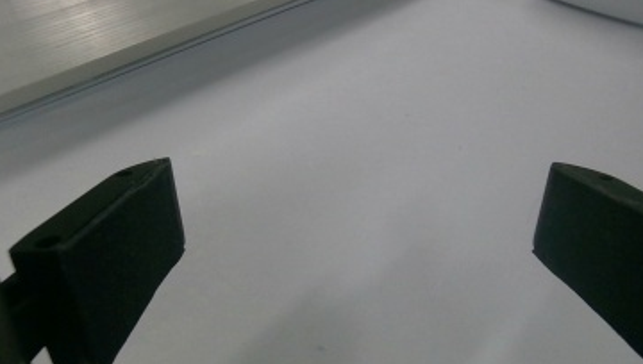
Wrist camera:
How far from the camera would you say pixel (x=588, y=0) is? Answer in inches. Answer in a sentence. From where the picture was taken, pixel (x=588, y=0) is about 11.1 inches away.
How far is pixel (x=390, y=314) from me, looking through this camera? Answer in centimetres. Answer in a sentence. Pixel (x=390, y=314) appears at a camera distance of 14.3 centimetres.
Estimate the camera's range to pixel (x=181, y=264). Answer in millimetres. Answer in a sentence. Measured from the camera, pixel (x=181, y=264) is 155 millimetres away.
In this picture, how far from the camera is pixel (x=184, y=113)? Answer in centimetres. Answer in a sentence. In this image, the depth of pixel (x=184, y=113) is roughly 21.1 centimetres.
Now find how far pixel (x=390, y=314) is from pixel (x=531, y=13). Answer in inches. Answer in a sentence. The vector from pixel (x=531, y=13) to pixel (x=390, y=314) has a length of 10.3 inches.
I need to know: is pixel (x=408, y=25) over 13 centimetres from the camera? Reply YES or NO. YES
